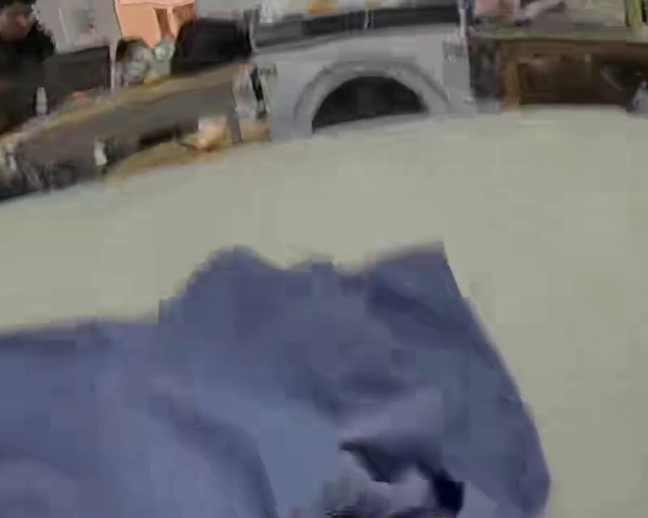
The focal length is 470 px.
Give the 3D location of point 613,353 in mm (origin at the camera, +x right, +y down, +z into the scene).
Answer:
(191, 57, 265)

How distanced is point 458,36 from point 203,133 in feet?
3.516

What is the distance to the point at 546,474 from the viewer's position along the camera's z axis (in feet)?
0.653

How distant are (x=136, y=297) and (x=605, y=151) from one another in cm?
69.0

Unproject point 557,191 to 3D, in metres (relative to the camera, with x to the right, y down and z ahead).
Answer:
(0.279, -0.087, 0.514)

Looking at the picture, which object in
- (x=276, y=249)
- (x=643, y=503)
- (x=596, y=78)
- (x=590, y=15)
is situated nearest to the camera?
(x=643, y=503)

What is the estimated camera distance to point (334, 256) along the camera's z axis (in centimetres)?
44.2

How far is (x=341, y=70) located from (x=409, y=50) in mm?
195

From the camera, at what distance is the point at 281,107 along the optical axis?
4.261ft

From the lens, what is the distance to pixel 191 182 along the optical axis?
809 mm

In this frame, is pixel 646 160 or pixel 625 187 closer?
pixel 625 187

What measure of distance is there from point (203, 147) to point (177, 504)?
1.655 meters

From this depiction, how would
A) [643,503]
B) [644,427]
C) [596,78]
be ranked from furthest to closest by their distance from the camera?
[596,78] > [644,427] > [643,503]

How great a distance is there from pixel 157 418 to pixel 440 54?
123.6 cm

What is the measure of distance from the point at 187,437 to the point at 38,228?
0.743 meters

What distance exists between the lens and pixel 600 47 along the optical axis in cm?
109.0

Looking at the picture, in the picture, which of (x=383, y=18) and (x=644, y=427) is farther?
(x=383, y=18)

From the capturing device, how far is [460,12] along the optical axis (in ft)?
3.762

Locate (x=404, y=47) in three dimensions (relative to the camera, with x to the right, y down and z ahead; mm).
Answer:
(219, -584, 1191)

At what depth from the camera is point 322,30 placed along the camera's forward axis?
118.9 centimetres

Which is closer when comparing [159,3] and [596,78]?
[596,78]

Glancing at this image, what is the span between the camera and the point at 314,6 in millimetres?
1310

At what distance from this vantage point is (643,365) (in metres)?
0.249
